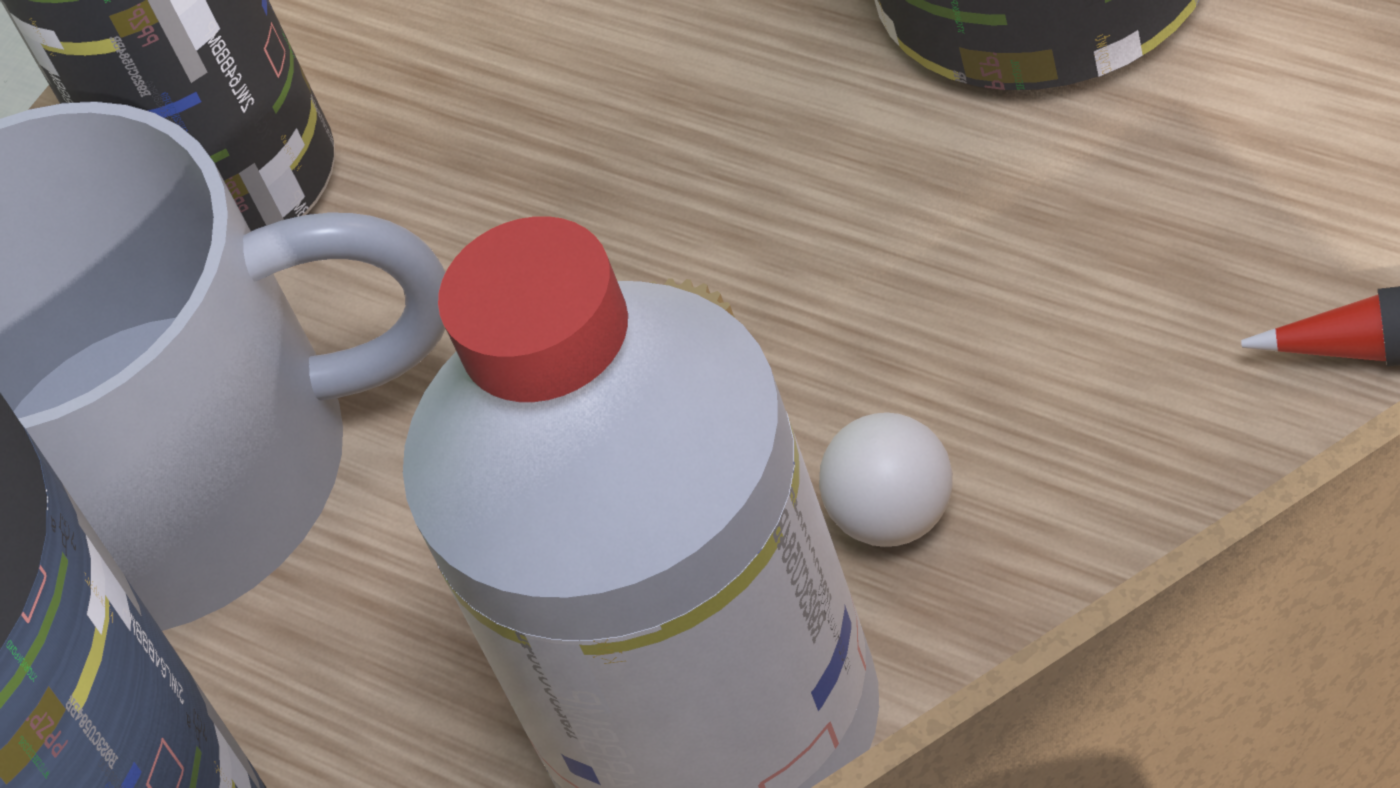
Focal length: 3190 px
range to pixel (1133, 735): 52.3 cm
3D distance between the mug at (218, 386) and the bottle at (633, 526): 14.2 cm
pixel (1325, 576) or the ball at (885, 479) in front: pixel (1325, 576)
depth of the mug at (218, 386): 65.5 cm
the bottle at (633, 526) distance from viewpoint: 54.7 cm
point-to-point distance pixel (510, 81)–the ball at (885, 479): 17.7 cm
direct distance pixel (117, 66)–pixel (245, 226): 5.3 cm
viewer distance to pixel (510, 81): 76.7 cm
